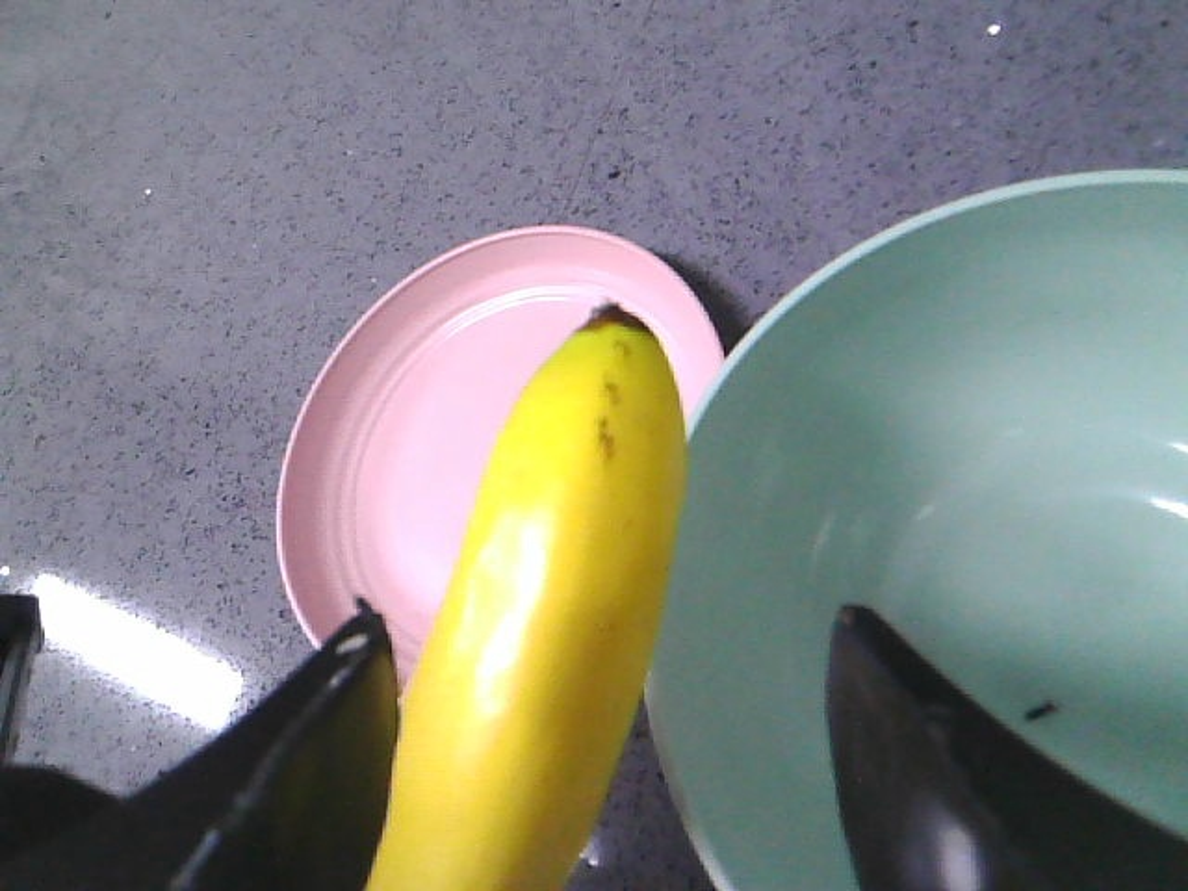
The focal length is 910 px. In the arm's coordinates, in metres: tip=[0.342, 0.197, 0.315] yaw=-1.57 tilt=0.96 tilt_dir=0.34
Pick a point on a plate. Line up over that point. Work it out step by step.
Plate: at (401, 416)
Where the gripper would land: (884, 819)
Offset right in the image ~ -0.172 m
Offset up in the image ~ 0.172 m
Image right, in the arm's axes = (cos(yaw), sin(yaw)) = (cos(-1.57), sin(-1.57)) = (0.001, -1.000)
Image up, in the arm's axes = (-sin(yaw), cos(yaw)) = (1.000, 0.001)
Move = offset right * image right + offset up * image up = -0.172 * (0.001, -1.000) + 0.172 * (1.000, 0.001) = (0.172, 0.172) m
Target = tip + move = (0.342, 0.197) + (0.172, 0.172) = (0.514, 0.369) m
Distance to move = sqrt(0.172**2 + 0.172**2) = 0.243 m
Lined up to begin with (within 0.02 m)? 0.243 >= 0.02, so no
